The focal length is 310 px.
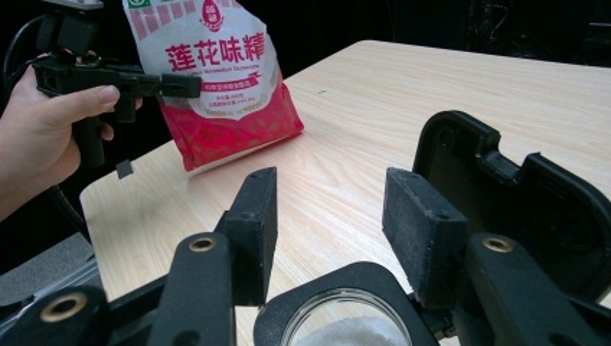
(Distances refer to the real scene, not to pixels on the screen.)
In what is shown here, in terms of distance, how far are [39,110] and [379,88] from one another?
1.339 feet

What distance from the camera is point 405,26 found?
1.468 meters

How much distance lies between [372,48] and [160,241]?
510 mm

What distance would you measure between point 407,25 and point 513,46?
66.1cm

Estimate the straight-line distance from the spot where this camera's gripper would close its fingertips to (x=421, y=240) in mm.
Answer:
40

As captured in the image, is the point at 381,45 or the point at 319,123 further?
the point at 381,45

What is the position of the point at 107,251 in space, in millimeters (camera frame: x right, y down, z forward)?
(-212, 84, 335)

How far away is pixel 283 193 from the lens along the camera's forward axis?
0.342m

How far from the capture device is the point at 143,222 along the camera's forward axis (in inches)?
14.12

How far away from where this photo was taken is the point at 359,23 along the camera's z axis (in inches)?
57.50

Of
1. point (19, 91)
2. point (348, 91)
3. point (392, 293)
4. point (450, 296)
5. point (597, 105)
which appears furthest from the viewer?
point (348, 91)

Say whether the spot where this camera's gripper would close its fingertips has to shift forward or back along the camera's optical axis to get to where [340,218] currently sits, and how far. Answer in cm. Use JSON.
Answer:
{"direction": "forward", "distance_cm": 18.5}

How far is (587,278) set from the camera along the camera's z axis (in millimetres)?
67

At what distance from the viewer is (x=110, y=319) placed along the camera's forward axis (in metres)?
0.061

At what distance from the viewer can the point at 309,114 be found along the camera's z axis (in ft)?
1.520

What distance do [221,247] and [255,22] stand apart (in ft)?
0.975

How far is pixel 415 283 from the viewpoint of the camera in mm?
82

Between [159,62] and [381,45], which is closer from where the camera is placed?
[159,62]

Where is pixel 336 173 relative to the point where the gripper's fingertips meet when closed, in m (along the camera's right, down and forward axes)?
(0.027, -0.008, 0.236)

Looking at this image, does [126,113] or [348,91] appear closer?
[126,113]

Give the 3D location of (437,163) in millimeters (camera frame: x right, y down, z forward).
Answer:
(54, -4, 126)

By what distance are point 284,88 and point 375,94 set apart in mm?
157

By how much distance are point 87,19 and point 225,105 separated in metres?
0.140

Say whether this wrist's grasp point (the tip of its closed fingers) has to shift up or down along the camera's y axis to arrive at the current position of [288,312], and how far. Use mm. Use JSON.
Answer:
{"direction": "down", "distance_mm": 58}

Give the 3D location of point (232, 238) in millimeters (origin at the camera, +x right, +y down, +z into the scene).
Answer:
(-17, 15, 74)

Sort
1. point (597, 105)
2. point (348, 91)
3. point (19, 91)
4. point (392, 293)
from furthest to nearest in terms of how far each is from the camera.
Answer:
1. point (348, 91)
2. point (597, 105)
3. point (19, 91)
4. point (392, 293)

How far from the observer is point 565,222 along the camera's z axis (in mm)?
80
